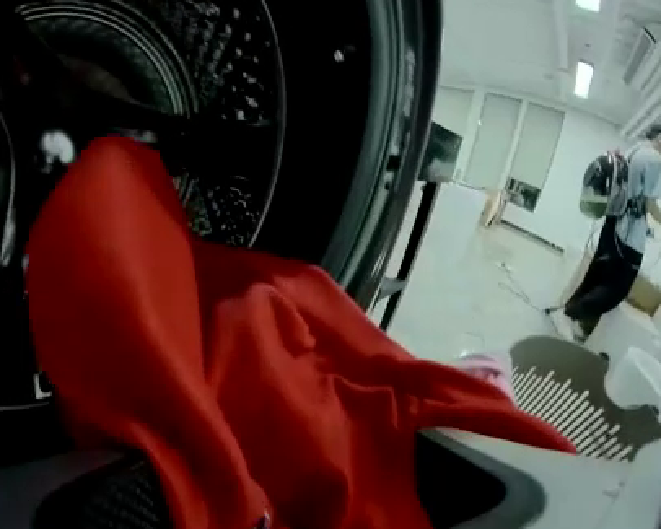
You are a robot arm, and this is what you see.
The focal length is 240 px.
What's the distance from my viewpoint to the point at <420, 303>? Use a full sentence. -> The camera is separated from the point at <420, 303> by 1.45 m.
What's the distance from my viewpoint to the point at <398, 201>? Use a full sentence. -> The camera is separated from the point at <398, 201> by 0.24 m.
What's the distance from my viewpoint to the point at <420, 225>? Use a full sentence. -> The camera is separated from the point at <420, 225> by 0.81 m.
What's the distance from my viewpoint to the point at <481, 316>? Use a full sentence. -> The camera is separated from the point at <481, 316> by 1.43 m.
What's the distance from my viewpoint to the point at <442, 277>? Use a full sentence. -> The camera is separated from the point at <442, 277> by 1.84 m.
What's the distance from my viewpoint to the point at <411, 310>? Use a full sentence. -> The camera is separated from the point at <411, 310> by 1.37 m.
